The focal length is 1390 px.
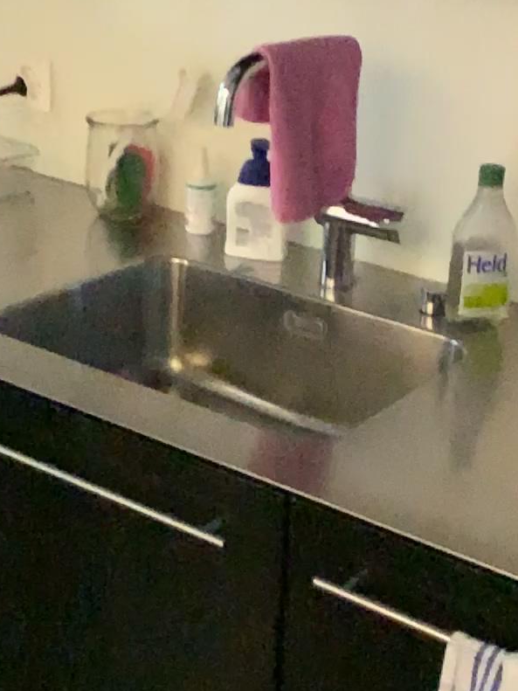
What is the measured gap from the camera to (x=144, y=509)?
56.6 inches

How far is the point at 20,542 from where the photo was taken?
158cm

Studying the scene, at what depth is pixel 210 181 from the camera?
1.99m

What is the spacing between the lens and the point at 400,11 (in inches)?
70.0

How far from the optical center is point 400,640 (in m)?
1.27

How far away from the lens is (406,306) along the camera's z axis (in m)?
1.82

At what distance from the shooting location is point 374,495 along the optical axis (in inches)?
51.2

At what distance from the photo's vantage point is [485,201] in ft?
5.84

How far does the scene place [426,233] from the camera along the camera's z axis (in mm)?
1838
